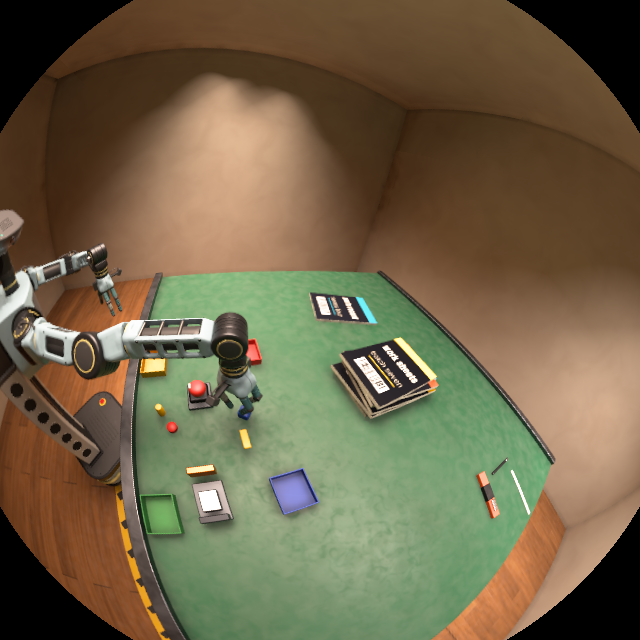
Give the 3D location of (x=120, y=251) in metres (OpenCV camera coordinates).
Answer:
(-2.282, -0.784, 1.745)

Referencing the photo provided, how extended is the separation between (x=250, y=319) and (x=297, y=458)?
1.866 ft

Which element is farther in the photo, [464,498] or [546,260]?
[546,260]

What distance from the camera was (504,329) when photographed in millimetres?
1540

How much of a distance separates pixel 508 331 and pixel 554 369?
1.905 feet

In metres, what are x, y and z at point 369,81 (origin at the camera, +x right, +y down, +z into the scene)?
(0.559, -2.692, 1.431)

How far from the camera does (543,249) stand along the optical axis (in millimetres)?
1103

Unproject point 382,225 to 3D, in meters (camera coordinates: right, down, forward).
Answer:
(0.870, -1.316, 2.838)

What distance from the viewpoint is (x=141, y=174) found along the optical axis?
1.395m

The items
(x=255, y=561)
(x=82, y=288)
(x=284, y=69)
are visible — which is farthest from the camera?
(x=82, y=288)

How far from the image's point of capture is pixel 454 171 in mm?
1699

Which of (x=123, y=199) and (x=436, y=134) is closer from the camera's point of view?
(x=123, y=199)

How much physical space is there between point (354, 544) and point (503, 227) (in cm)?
233.9

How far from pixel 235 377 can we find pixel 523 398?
7.513ft

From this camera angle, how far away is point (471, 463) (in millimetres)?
526

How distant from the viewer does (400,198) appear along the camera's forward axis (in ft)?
8.074

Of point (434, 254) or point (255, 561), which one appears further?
point (434, 254)

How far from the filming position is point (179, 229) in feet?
6.518

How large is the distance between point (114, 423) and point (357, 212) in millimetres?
3292

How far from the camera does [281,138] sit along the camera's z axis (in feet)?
5.932

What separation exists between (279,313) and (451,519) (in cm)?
99.4

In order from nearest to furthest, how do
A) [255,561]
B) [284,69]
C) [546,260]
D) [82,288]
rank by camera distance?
[255,561] → [546,260] → [284,69] → [82,288]

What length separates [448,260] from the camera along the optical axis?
6.653 ft
